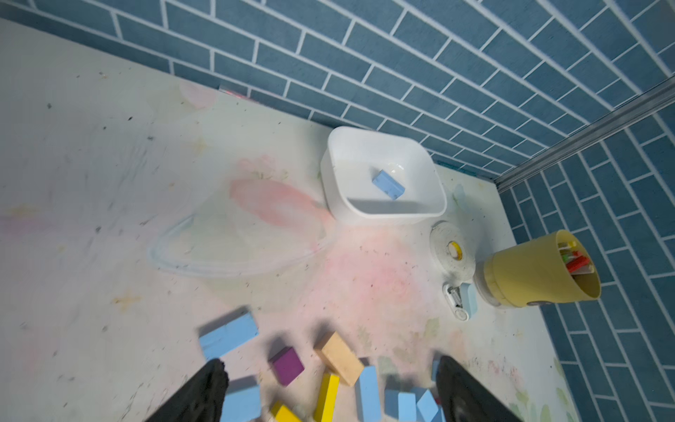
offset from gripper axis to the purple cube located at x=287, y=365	Left by 5.0 cm, down by 17.1 cm.
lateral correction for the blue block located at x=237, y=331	Left.
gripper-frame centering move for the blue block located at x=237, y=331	Left by 10.8 cm, down by 14.1 cm.
